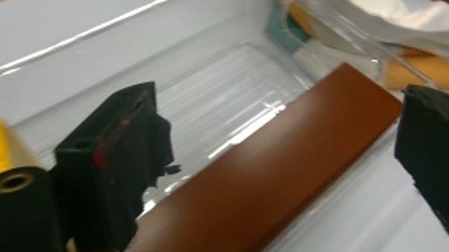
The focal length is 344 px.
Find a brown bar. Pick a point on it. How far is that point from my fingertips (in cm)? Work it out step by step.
Where the fingertips would meet: pixel (276, 117), depth: about 11.4 cm
Brown bar: pixel (260, 181), depth: about 16.4 cm
Forward = object depth - fingertip depth = 16.4 - 11.4 = 5.0 cm
Right of the fingertips: about -0.3 cm
Down from the fingertips: about 3.4 cm
Straight-line distance = sqrt(forward^2 + right^2 + down^2) = sqrt(5.0^2 + (-0.3)^2 + 3.4^2) = 6.1 cm
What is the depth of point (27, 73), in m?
0.27
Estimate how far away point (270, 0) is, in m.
0.35
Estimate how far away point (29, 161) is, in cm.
11.8
